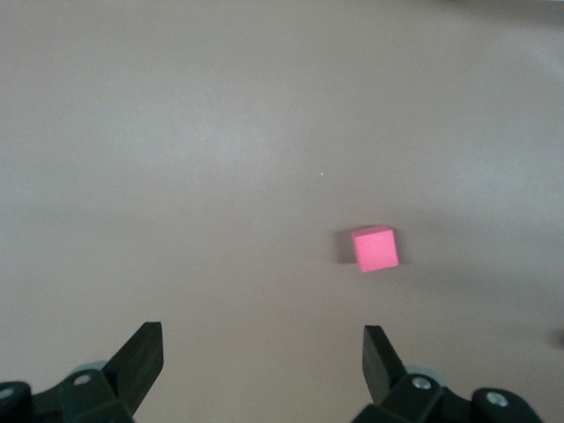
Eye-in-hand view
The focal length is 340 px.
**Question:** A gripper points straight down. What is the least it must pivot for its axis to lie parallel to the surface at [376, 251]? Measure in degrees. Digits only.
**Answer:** 88

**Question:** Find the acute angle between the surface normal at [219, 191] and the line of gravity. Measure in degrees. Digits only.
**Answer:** 0

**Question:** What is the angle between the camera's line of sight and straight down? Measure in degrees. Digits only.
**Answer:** 8

